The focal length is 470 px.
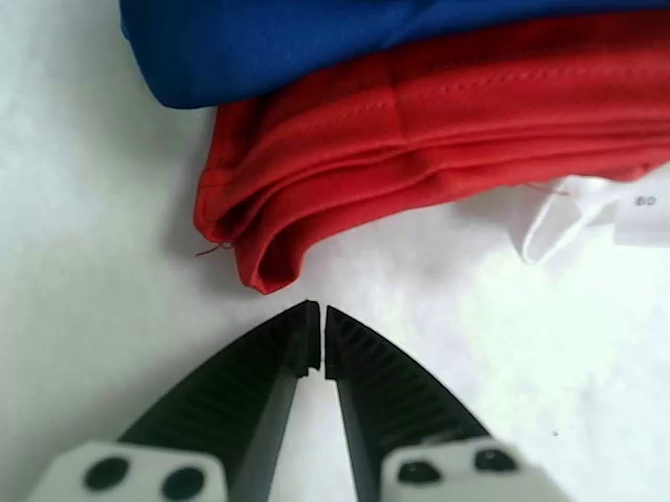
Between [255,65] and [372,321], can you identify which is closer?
[255,65]

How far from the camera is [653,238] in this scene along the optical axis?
0.430 ft

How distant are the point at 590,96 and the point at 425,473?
68 millimetres

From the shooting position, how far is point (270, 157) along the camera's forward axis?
3.92 inches

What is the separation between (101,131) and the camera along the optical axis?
5.52 inches

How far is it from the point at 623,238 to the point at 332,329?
0.09 meters

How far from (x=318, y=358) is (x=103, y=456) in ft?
0.21

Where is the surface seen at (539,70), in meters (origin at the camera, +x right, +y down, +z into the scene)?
(0.034, -0.031, 0.082)

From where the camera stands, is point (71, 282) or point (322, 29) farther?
point (71, 282)

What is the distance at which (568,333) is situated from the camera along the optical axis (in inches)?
5.35

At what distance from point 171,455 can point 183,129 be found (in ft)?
0.32

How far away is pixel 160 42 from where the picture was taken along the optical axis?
104 millimetres

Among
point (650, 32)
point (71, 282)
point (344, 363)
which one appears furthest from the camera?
point (71, 282)

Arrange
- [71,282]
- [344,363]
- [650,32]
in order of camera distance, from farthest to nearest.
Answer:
[71,282], [344,363], [650,32]

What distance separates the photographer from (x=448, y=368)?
134 mm

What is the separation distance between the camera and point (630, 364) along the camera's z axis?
13.5 centimetres

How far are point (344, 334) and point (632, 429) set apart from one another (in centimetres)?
8.7

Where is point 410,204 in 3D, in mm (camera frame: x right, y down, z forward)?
(13, -10, 96)

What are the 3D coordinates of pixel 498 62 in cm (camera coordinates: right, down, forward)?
(2.7, -3.4, 8.4)

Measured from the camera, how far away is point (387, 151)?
91mm

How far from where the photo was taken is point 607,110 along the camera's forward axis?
3.20 inches
